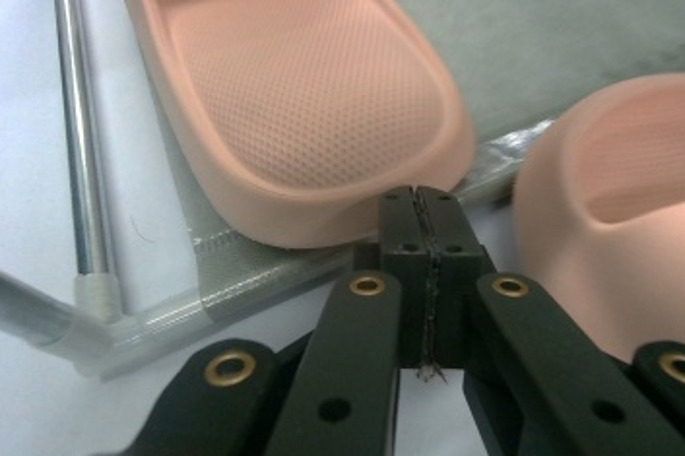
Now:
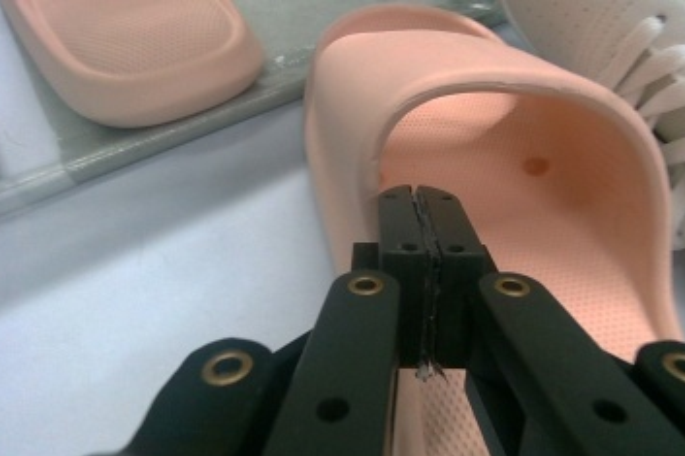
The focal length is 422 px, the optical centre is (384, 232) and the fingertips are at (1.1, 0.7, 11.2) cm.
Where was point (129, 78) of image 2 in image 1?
[303, 194]
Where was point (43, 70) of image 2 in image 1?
[185, 152]
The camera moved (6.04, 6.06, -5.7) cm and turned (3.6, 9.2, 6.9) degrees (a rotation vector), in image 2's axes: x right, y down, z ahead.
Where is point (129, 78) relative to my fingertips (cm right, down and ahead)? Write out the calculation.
Match in image 1: (303, 194)
Lens distortion: small
Without the rotation = (303, 194) rotated by (-3.6, -9.2, -6.9) degrees = (228, 234)
Disparity in y = 234 - 78 = 156 px
Pixels from centre = 234 - 232 = 2 px
Depth = (focal length * move down - pixels from centre * move ahead) / disparity = (422 * 6.06 - 2 * (-5.7)) / 156 = (2557.32 - (-11.4)) / 156 = 2568.72 / 156 = 16.5 cm
Right of the camera ~ -10.1 cm
Down from the camera ~ -6.1 cm
From the fingertips = (right, down, depth) - fingertips = (-10.1, -6.1, 16.5) - (1.1, 0.7, 11.2) = (-11.2, -6.8, 5.3) cm
Would closing now pinch that exact spot? no
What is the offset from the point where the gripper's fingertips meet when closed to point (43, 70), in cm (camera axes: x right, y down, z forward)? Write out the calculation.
Match in image 1: (185, 152)
Lens distortion: small
Without the rotation = (185, 152) rotated by (-3.6, -9.2, -6.9) degrees = (89, 204)
Disparity in y = 204 - 70 = 134 px
Pixels from centre = 204 - 232 = -28 px
Depth = (focal length * move down - pixels from centre * move ahead) / disparity = (422 * 6.06 - (-28) * (-5.7)) / 134 = (2557.32 - 159.6) / 134 = 2397.72 / 134 = 17.9 cm
Right of the camera = (x - centre x) * depth / focal length = (43 - 384) * 17.9 / 422 = -14.5 cm
Down from the camera = (y - centre y) * depth / focal length = (70 - 232) * 17.9 / 422 = -6.9 cm
From the fingertips = (right, down, depth) - fingertips = (-14.5, -6.9, 17.9) - (1.1, 0.7, 11.2) = (-15.6, -7.6, 6.7) cm
Would closing now pinch that exact spot? no
